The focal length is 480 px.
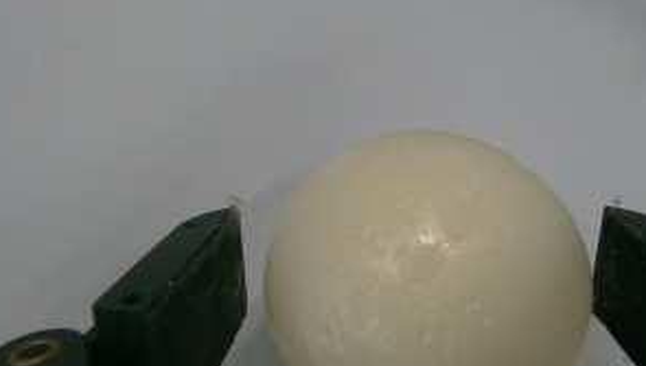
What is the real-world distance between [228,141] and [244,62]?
0.033 m

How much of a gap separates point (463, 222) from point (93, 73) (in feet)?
0.436

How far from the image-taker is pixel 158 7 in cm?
18.0

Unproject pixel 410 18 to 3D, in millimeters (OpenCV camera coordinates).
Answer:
(32, -59, 172)

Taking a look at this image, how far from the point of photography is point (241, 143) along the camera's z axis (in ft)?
0.478

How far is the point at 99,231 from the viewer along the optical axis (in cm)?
13.2

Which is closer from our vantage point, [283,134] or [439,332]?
[439,332]

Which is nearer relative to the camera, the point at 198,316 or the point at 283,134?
the point at 198,316

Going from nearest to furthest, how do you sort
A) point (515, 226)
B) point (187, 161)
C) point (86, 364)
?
point (86, 364) < point (515, 226) < point (187, 161)

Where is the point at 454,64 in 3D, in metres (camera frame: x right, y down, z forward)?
(0.045, -0.040, 0.160)

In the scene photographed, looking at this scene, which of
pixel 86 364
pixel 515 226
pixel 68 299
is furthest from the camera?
pixel 68 299

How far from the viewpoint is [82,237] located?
0.131m

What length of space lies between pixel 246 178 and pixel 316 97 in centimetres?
3.6

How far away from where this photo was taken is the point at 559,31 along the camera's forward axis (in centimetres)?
16.7

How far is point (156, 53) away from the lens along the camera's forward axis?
0.167 metres

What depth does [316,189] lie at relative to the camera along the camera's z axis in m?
0.087

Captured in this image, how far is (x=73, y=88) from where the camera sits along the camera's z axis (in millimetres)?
160

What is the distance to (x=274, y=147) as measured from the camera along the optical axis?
14.4 cm

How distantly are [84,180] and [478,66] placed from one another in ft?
0.419

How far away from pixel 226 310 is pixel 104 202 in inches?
2.74

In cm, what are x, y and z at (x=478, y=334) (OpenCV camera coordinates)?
(2.7, 2.6, 7.9)

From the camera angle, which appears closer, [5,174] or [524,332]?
[524,332]
